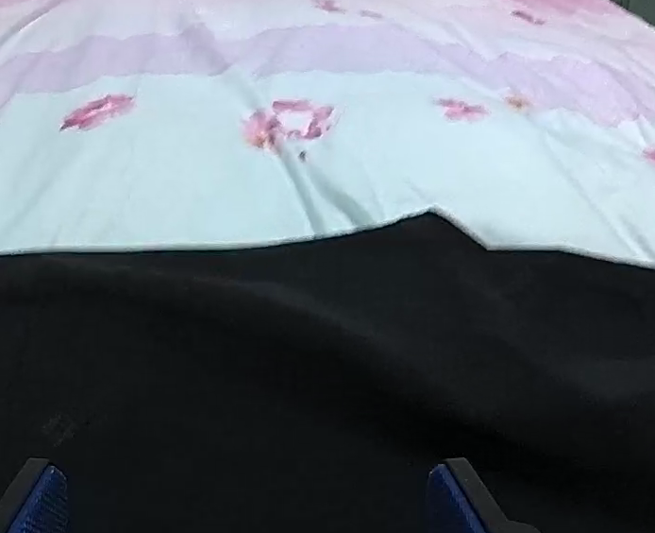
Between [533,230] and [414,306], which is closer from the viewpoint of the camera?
[414,306]

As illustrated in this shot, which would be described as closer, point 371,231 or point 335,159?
point 371,231

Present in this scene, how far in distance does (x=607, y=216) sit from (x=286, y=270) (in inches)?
11.06

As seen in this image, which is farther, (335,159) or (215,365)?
(335,159)

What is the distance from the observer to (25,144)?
431 millimetres

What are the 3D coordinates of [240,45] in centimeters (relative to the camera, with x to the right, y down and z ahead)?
(-8.9, -24.2, 59.8)

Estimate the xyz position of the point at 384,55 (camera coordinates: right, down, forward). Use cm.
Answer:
(6.5, -22.3, 58.7)

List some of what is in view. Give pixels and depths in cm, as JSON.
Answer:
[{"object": "big bed", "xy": [216, 145], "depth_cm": 43.4}, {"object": "black pants", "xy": [300, 426], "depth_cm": 22.5}]

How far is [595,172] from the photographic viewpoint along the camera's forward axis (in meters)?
0.473

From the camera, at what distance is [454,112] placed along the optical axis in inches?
19.05

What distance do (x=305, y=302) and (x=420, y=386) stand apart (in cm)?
6.8

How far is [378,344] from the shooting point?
0.253m

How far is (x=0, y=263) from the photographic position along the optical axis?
0.884 feet

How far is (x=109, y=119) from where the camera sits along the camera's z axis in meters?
0.448

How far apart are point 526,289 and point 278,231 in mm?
157

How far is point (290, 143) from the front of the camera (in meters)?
0.448

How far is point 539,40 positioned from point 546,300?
1.914ft

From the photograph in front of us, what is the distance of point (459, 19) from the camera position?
79.4 cm
